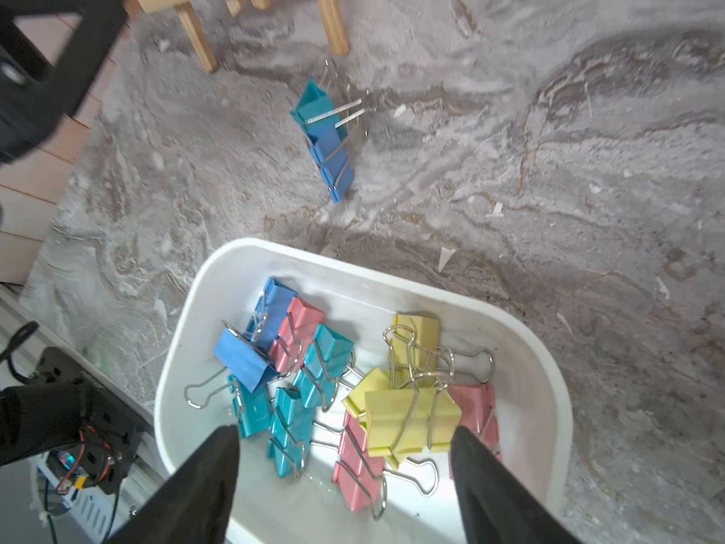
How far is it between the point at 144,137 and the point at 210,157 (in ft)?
0.448

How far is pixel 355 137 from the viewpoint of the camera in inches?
11.19

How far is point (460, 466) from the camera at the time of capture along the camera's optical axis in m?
0.092

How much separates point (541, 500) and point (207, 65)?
0.472 meters

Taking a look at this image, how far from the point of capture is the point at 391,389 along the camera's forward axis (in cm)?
20.1

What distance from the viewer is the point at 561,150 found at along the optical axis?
0.744 feet

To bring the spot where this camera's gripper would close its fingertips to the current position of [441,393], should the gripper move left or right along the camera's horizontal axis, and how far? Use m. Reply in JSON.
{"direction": "right", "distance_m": 0.052}

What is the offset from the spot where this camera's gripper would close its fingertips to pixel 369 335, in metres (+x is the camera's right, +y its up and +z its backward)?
(0.010, 0.003, -0.146)

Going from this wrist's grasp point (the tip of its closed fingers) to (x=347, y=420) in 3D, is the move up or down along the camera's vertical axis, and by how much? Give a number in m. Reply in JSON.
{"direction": "down", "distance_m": 0.051}

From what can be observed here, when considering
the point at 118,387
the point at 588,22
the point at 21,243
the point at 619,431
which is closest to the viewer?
the point at 619,431

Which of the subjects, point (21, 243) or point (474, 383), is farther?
point (21, 243)

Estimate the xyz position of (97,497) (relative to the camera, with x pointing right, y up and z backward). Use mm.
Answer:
(-271, -215, -295)

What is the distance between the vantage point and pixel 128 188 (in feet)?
1.260

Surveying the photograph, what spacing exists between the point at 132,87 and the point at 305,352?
47.3cm

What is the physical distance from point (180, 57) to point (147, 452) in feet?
1.513

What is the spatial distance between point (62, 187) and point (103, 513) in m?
0.500

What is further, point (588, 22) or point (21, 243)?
point (21, 243)

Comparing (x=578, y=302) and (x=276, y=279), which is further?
(x=276, y=279)

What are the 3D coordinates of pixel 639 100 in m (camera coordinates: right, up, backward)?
(0.187, 0.109, -0.217)

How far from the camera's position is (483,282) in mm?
226

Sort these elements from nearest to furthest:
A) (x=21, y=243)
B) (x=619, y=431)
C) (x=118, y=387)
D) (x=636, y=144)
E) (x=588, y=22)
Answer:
(x=619, y=431)
(x=636, y=144)
(x=588, y=22)
(x=118, y=387)
(x=21, y=243)

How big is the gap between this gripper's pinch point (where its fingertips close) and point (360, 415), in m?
0.109

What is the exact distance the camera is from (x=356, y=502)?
201 mm

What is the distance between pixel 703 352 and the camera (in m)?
0.184

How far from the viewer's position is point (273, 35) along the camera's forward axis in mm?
349

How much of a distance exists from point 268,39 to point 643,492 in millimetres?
488

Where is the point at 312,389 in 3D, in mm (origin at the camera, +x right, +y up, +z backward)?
(-38, -80, -222)
